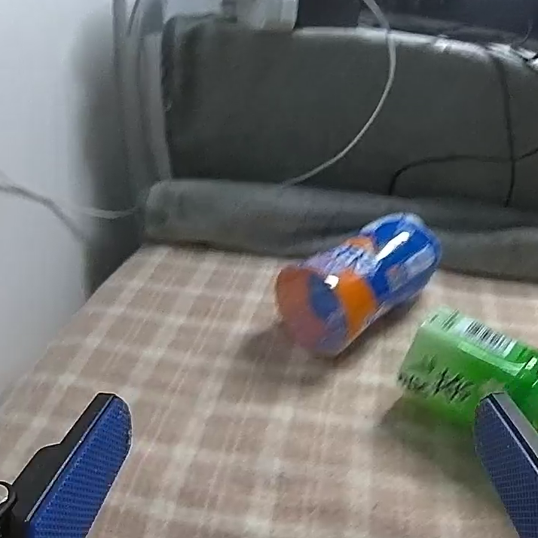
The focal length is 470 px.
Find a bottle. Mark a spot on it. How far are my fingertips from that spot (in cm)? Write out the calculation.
Where the fingertips would meet: at (301, 391), depth: about 13.1 cm
Bottle: at (334, 294), depth: about 27.6 cm
Ahead = object depth - fingertip depth = 27.6 - 13.1 = 14.5 cm
Right of the fingertips: about 1.9 cm
Down from the fingertips: about -2.0 cm
Distance = sqrt(ahead^2 + right^2 + down^2) = sqrt(14.5^2 + 1.9^2 + (-2.0)^2) = 14.8 cm
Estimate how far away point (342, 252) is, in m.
0.31
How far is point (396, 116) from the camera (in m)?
0.39
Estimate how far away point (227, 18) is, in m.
0.38
